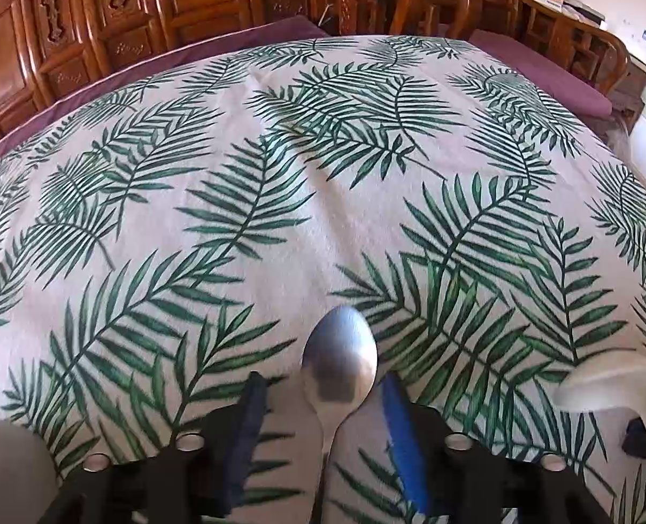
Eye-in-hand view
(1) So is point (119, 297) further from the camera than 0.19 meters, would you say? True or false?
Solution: false
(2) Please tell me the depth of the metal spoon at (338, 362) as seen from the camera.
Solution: 0.124 meters
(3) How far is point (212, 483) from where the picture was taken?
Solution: 0.059 meters
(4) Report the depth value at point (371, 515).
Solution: 0.093 meters
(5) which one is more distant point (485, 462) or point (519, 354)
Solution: point (519, 354)
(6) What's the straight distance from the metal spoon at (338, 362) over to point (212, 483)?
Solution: 0.073 meters
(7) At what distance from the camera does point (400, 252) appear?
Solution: 0.161 meters
